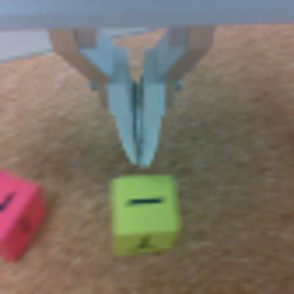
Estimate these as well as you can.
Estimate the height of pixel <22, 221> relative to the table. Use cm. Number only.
2.9
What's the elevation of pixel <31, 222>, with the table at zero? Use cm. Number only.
1.5
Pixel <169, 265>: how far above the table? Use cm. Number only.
0.0
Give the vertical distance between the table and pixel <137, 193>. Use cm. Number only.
3.5
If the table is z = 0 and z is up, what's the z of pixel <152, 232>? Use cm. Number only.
3.4
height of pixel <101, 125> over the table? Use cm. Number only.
0.0
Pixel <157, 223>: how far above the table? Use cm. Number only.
3.5
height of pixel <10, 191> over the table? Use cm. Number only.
3.8
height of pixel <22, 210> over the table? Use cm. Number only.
3.6
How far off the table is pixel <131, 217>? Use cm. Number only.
3.5
